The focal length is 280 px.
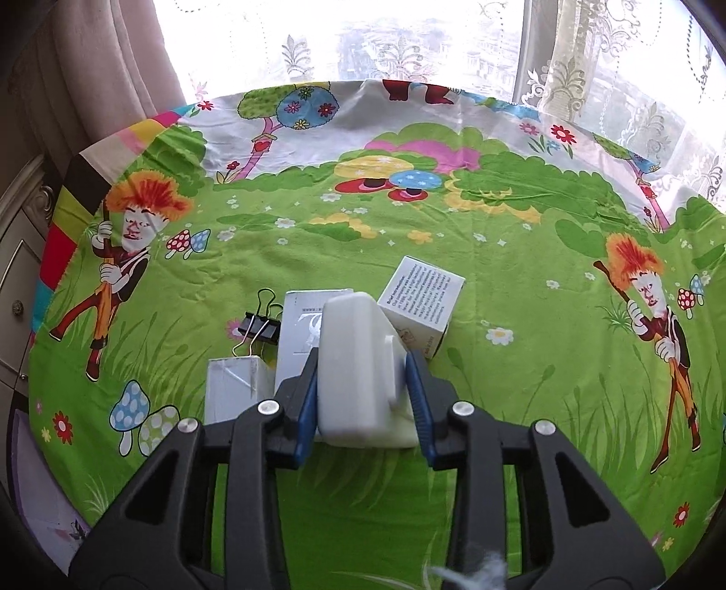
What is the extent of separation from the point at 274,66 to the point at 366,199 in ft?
1.072

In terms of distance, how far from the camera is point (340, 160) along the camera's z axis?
31.7 centimetres

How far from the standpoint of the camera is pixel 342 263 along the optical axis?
0.219 metres

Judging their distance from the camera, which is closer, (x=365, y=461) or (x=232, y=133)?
(x=365, y=461)

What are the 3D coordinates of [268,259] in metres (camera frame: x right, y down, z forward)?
(-0.084, -0.019, 0.227)

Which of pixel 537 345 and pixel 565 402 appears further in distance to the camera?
pixel 537 345

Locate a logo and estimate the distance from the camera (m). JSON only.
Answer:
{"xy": [300, 327], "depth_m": 0.148}

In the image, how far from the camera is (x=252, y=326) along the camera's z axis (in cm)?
16.8

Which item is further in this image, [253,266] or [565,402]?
[253,266]

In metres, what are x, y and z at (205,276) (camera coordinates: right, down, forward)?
(-0.146, -0.004, 0.221)

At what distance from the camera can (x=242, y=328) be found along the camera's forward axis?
0.167 m

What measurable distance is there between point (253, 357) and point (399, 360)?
78 millimetres

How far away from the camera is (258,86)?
0.371 meters

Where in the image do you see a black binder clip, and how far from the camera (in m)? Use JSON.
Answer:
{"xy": [261, 329], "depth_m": 0.166}

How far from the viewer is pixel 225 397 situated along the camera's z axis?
0.121 m

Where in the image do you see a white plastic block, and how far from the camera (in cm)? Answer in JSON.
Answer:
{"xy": [354, 363], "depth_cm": 9.5}

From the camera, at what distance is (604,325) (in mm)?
169

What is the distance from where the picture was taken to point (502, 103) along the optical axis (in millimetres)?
323

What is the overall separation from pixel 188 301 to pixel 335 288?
13.2cm

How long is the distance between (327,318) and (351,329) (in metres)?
0.012
